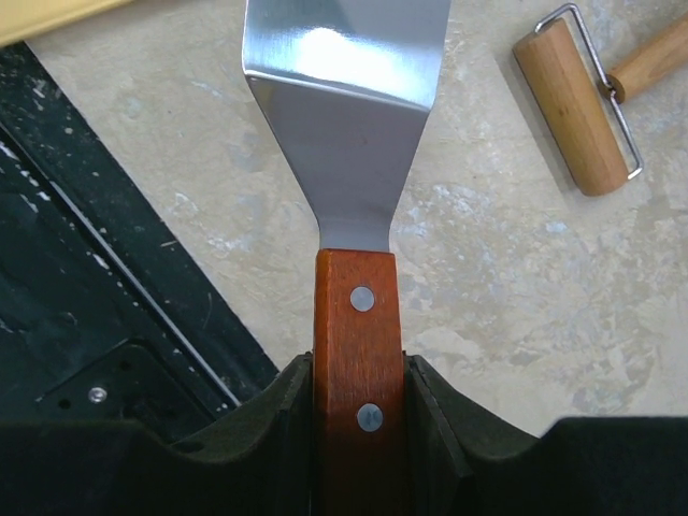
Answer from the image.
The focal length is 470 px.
The longest measurement of the wooden roller at (547, 54) is around 0.10 meters.
The depth of the wooden roller at (547, 54) is 0.25 meters.
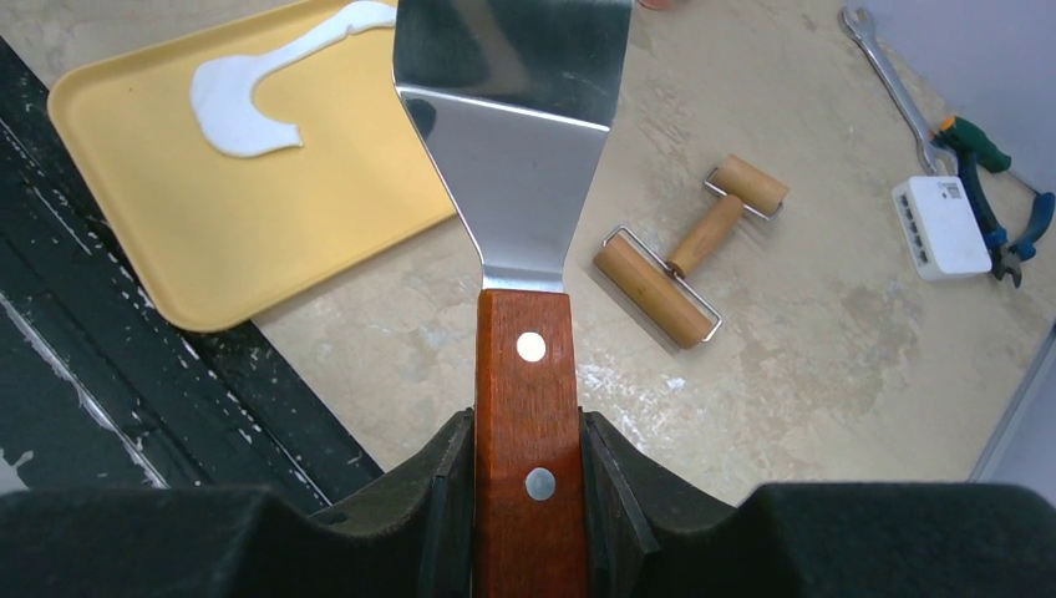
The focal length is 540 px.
The depth of the yellow tray is 0.38 meters.
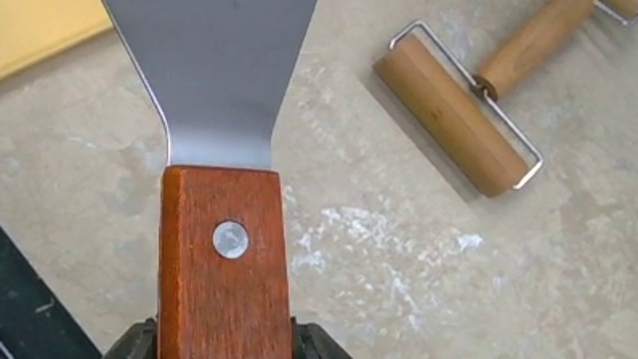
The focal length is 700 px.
The depth of the wooden roller at (440, 103) is 0.39 meters.
